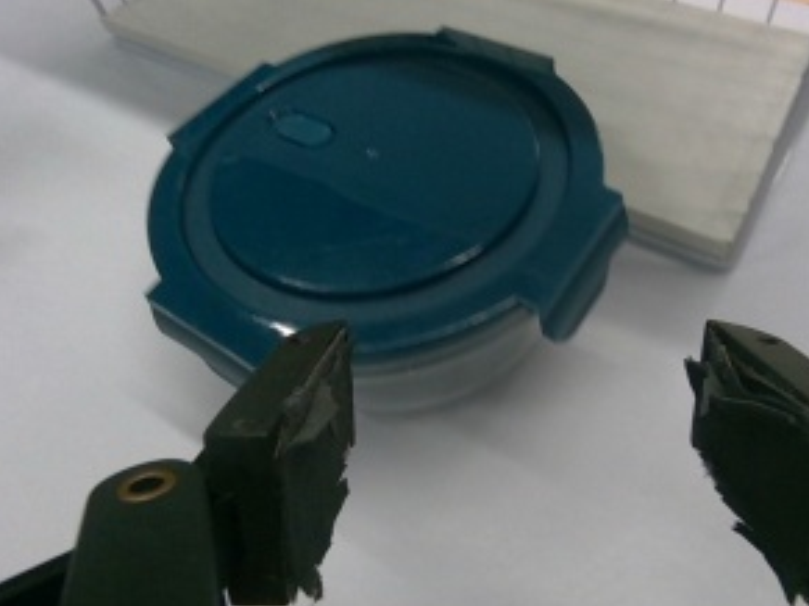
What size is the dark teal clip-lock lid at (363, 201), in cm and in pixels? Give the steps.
Actual size ≈ 14.2 cm
Endpoints: (150, 231), (602, 169)
Apparent size = sqrt((602 - 150)^2 + (231 - 169)^2) = 456 px
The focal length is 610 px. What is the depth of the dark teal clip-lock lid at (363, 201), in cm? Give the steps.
Distance from the camera = focal length * actual size / apparent size = 610 * 14.2 / 456 = 19.0 cm
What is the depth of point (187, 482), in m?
0.069
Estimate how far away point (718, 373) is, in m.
0.094
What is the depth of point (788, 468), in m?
0.078
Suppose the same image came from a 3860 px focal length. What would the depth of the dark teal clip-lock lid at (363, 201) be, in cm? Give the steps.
Distance from the camera = focal length * actual size / apparent size = 3860 * 14.2 / 456 = 120.2 cm
